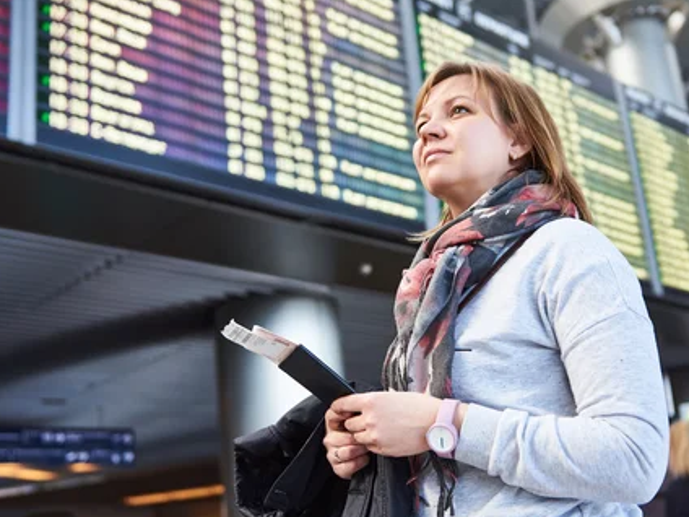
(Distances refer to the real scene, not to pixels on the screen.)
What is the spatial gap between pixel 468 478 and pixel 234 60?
3.49m

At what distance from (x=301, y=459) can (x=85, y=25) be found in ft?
9.89

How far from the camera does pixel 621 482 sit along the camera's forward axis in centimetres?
108

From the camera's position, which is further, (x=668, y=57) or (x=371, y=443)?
(x=668, y=57)

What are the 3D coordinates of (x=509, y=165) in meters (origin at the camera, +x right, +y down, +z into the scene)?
(0.26, -0.15, 1.44)

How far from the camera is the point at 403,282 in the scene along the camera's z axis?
4.56 ft

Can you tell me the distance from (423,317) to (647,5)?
1067cm

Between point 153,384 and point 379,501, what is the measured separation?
774cm

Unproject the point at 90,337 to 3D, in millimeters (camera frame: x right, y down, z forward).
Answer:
(-1892, 587, 6807)

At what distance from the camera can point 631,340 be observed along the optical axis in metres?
1.10

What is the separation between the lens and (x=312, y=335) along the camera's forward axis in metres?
5.79

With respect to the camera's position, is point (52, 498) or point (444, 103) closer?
point (444, 103)

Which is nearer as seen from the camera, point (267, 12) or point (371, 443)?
point (371, 443)

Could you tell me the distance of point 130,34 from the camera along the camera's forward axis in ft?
13.1

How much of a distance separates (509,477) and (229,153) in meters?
3.25

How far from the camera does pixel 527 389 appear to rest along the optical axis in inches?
46.4

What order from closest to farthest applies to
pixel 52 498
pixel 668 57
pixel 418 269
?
pixel 418 269, pixel 668 57, pixel 52 498

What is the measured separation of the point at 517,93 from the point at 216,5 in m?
3.24

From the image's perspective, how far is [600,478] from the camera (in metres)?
1.08

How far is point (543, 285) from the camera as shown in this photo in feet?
3.88

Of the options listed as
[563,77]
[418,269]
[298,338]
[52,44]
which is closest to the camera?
[418,269]

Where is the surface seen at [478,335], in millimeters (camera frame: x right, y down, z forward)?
(178, 102, 1206)

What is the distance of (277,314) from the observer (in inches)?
228
